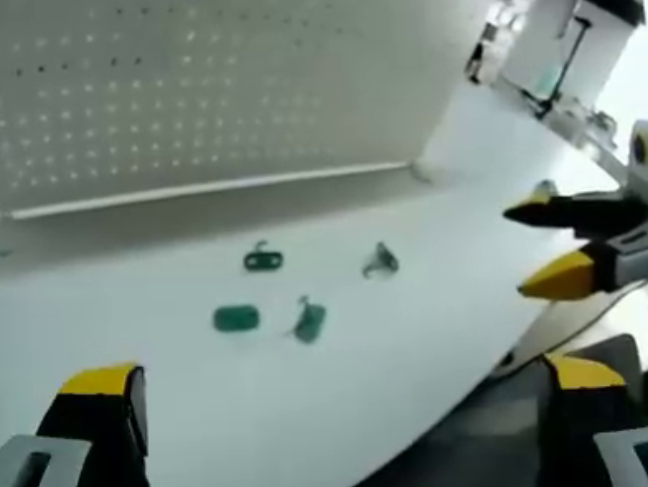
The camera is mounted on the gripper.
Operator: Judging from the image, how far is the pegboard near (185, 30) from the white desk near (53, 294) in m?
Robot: 0.293
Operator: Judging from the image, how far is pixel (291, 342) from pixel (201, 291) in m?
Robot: 0.103
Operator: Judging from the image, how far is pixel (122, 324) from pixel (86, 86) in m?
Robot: 0.231
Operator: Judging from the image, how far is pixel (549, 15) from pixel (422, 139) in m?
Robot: 5.121
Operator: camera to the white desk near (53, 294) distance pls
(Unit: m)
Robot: 0.271
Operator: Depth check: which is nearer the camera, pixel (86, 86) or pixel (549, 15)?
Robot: pixel (86, 86)
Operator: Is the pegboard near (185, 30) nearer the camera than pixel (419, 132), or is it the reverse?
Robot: pegboard near (185, 30)
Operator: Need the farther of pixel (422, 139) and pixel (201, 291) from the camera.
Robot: pixel (422, 139)
